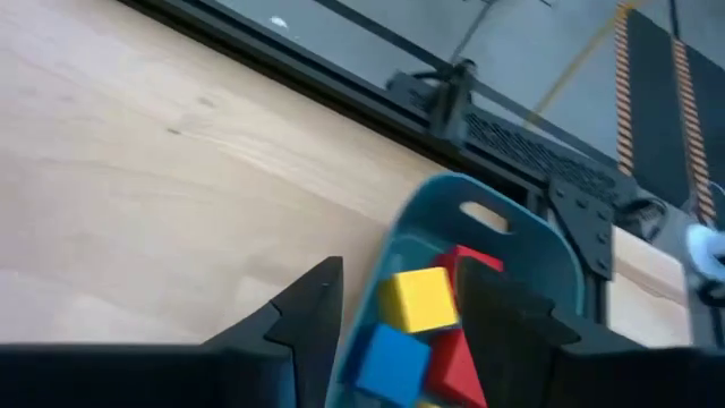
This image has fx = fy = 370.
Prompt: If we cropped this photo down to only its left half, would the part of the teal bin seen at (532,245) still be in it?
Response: no

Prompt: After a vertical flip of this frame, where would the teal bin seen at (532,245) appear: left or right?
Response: right

